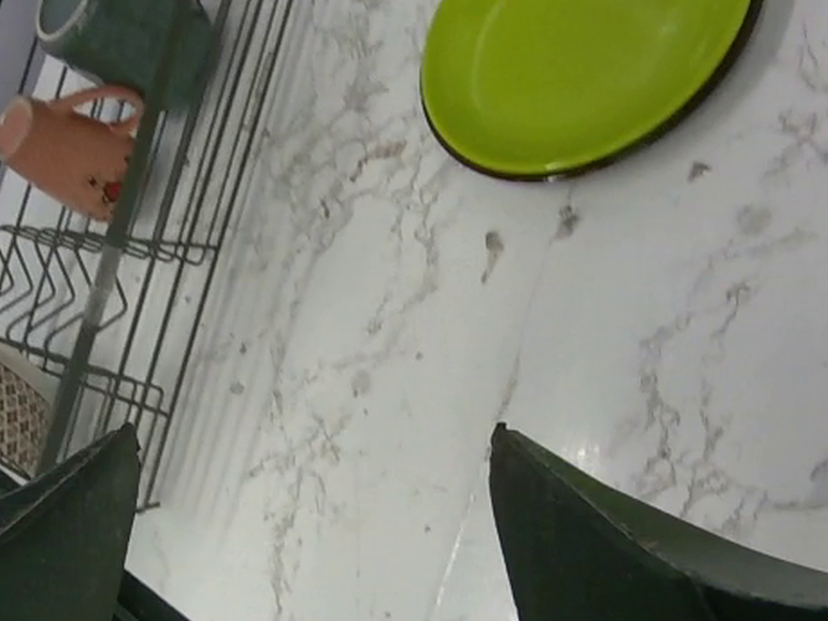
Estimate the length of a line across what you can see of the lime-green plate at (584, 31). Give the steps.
Actual size ~ 15.0 cm
Opposite edges: (425, 47), (740, 47)
Size in pixels = 740 - 425 = 315 px
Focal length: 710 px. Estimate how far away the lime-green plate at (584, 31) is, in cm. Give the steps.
Depth = focal length * actual size / size in pixels = 710 * 15.0 / 315 = 33.8 cm
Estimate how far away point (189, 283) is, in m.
0.487
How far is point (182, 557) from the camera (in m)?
0.434
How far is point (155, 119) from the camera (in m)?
0.359
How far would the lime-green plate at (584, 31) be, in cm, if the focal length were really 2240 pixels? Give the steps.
Depth = focal length * actual size / size in pixels = 2240 * 15.0 / 315 = 106.7 cm
